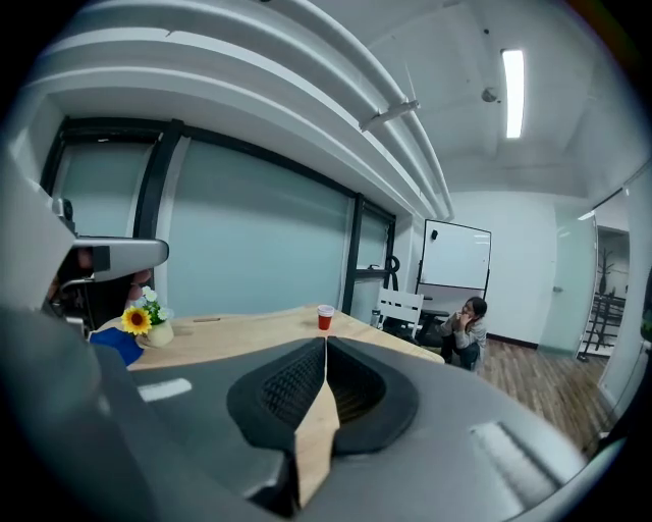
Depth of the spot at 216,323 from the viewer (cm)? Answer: 55.1
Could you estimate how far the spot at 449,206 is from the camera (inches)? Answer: 74.4
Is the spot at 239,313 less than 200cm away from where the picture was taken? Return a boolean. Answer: true
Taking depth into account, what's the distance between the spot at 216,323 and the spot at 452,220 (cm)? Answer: 340.3
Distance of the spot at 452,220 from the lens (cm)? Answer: 225.2
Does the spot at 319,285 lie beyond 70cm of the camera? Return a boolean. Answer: true
